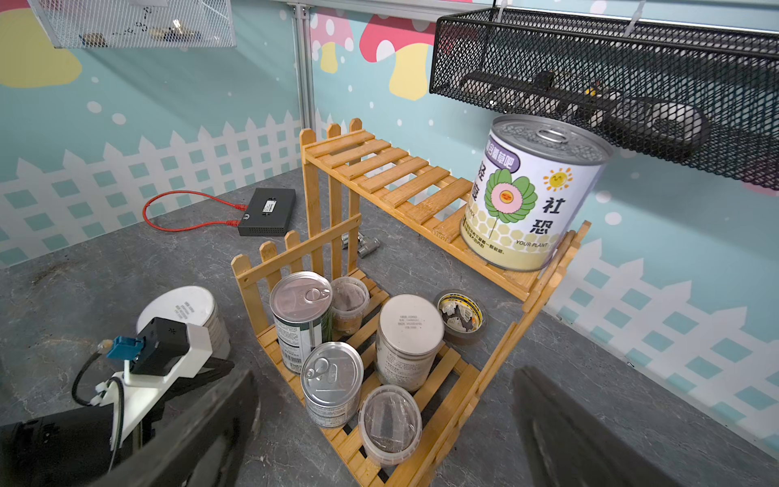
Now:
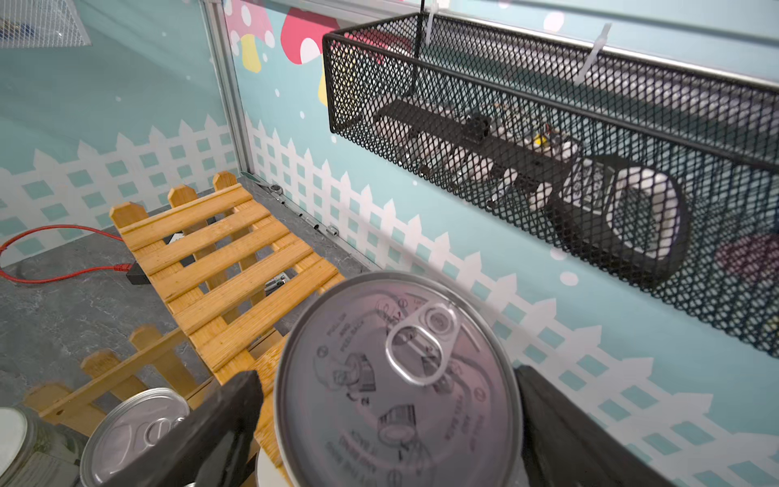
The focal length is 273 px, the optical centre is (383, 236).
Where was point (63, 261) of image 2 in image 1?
[186, 218]
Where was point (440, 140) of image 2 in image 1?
[515, 91]
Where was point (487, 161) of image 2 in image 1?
[554, 101]
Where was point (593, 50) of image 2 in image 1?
[631, 22]
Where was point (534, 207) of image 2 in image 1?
[594, 124]
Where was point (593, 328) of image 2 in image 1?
[636, 261]
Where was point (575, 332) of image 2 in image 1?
[620, 268]
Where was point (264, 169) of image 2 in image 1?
hidden
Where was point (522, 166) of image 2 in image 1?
[581, 102]
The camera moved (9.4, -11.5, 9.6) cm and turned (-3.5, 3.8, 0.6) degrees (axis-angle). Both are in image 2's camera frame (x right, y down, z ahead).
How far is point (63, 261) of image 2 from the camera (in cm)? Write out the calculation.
Same point in image 1: (186, 218)
Lens distortion: small
Without the rotation = (186, 218) rotated by (3.5, -3.8, -0.6) degrees = (155, 202)
Disparity in x = 155 - 63 = 92 px
Pixels from centre = 155 - 383 = -228 px
Depth = (focal length * move right - pixels from centre * move ahead) / disparity = (273 * 9.4 - (-228) * 9.6) / 92 = (2566.2 - (-2188.8)) / 92 = 4755 / 92 = 51.7 cm
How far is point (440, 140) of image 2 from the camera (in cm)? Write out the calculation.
Same point in image 1: (515, 91)
Lens distortion: small, but non-square pixels can throw off triangulation
Depth ≈ 26.1 cm
